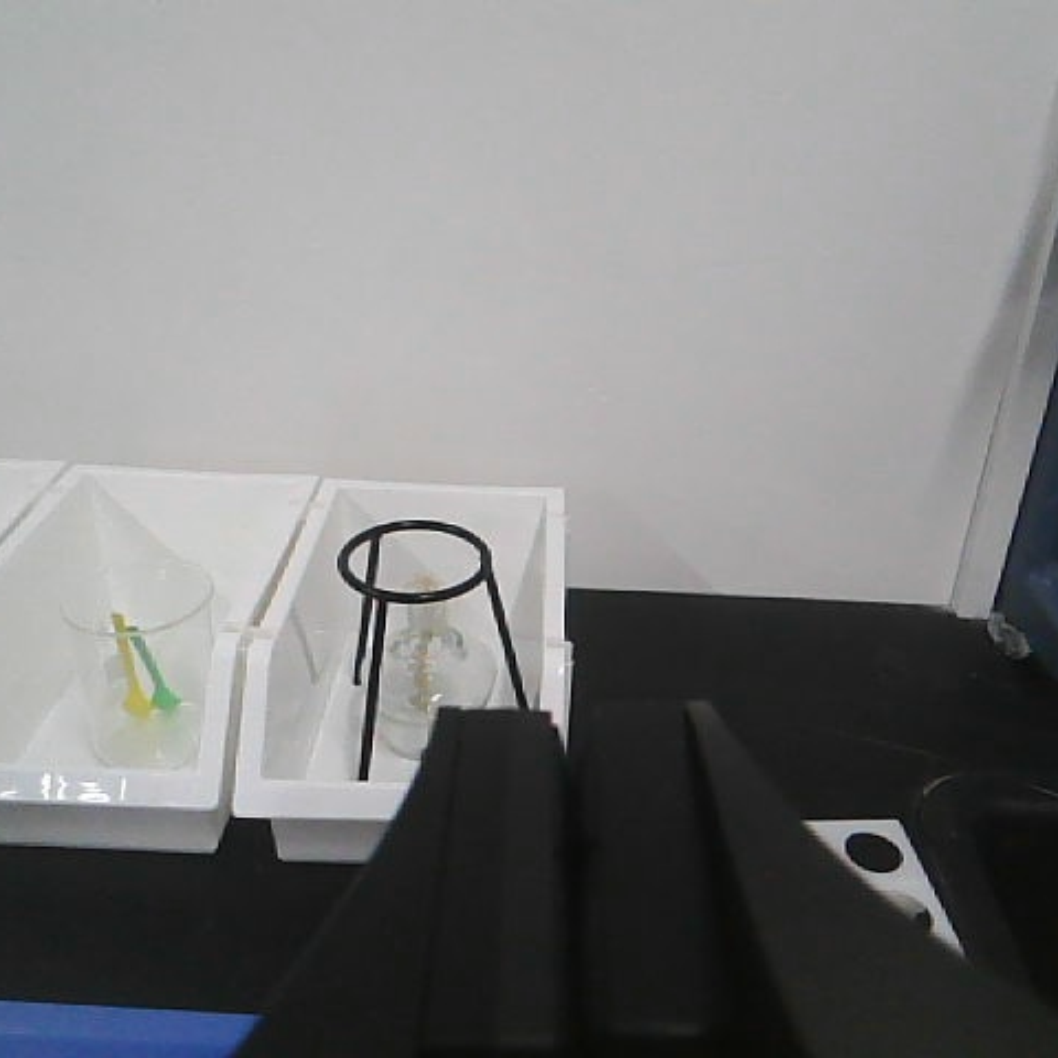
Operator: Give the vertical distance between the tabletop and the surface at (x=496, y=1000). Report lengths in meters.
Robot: It's 0.382 metres up.
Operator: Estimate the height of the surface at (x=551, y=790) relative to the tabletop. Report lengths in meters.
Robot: It's 0.375 metres up.
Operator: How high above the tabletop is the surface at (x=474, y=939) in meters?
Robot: It's 0.380 metres up.
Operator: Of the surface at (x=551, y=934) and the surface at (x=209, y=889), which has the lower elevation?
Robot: The surface at (x=209, y=889) is lower.
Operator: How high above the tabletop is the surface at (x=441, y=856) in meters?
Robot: It's 0.378 metres up.
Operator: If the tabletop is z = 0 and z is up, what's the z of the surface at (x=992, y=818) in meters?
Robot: It's 0.000 metres up.
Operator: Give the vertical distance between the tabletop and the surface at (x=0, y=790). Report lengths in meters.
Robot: It's 0.059 metres up.
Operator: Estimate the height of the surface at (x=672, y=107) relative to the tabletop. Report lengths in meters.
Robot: It's 0.333 metres up.
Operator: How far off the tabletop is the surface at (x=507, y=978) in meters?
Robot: Its height is 0.381 metres.
